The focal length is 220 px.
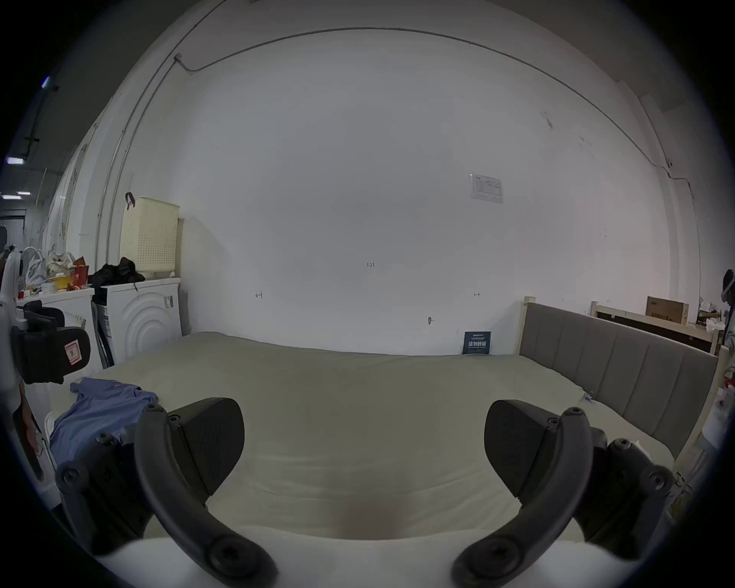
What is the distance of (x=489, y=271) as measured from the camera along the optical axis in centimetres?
112.0

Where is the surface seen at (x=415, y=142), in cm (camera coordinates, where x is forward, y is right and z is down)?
(104.8, 27.8, -88.6)

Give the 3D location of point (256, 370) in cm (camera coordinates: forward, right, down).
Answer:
(78.4, -45.7, 31.1)

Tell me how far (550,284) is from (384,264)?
1130 millimetres

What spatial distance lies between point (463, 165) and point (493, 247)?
513 millimetres

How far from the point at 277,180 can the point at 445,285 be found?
1.131 meters

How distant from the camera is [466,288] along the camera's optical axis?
3.719 ft

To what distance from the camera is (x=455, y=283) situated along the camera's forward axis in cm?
113.2

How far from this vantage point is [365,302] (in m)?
1.150

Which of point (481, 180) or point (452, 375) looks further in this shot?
point (481, 180)

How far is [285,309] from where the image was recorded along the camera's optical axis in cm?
116.4

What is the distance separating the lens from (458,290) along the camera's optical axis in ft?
3.726

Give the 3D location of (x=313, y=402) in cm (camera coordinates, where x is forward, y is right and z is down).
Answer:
(62.3, -17.1, 34.3)

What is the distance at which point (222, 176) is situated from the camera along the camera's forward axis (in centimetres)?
108.5

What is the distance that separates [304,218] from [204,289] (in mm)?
823

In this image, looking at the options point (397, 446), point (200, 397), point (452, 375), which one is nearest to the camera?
point (397, 446)

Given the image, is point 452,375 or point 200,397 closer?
point 200,397

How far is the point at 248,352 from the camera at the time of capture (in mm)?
962

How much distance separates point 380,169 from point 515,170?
89.2cm

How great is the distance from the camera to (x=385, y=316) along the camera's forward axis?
1.156m

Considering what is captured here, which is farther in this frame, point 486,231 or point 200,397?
point 486,231

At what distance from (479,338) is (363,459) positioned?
100.7cm

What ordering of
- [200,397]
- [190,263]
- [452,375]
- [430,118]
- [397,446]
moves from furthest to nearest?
[190,263], [430,118], [452,375], [200,397], [397,446]
